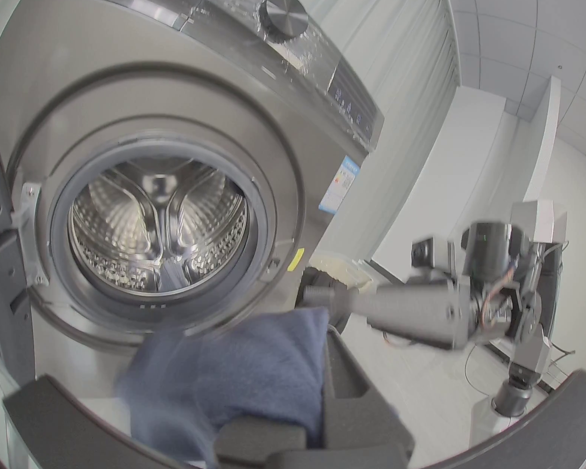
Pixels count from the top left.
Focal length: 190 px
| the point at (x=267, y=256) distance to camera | 366 millimeters |
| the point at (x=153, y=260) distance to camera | 512 millimeters |
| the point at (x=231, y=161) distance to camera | 225 millimeters |
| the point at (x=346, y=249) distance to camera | 1914 millimeters |
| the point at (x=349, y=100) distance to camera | 256 millimeters |
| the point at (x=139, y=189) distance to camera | 396 millimeters |
